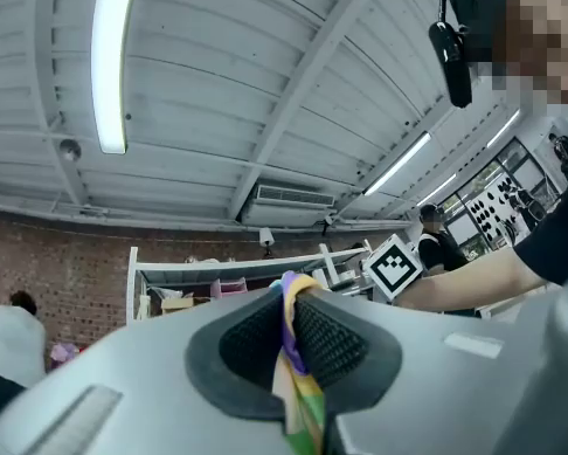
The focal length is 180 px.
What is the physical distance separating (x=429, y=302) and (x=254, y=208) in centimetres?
203.7

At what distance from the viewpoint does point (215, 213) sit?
2.473m

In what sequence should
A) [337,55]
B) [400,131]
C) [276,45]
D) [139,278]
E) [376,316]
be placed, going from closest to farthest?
[376,316]
[276,45]
[337,55]
[139,278]
[400,131]

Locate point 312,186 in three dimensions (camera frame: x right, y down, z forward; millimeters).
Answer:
(435, -613, 2594)

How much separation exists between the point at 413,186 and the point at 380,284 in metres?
4.630

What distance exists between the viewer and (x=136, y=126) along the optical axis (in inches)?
42.97

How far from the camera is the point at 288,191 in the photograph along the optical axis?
7.054ft

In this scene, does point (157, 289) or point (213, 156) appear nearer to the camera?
point (157, 289)

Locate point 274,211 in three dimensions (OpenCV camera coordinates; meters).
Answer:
(-0.131, -0.212, 2.304)

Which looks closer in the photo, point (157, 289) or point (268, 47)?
point (268, 47)

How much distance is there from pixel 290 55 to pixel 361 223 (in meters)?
3.226

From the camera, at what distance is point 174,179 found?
177.3 cm

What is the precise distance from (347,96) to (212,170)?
162.3cm

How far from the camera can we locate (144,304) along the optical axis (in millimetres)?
1098

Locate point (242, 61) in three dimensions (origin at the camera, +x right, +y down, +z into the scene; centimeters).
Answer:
(-30.7, -118.8, 92.3)

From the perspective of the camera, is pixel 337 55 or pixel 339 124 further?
pixel 339 124

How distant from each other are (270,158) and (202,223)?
1158 millimetres

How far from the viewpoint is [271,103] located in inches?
50.72

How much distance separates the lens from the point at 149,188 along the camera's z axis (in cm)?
177.7

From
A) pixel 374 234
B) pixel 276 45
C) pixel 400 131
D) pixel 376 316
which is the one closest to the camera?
pixel 376 316

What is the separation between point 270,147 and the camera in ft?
4.974

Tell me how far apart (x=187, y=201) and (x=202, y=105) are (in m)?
1.371

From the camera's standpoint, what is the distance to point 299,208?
244.4 centimetres
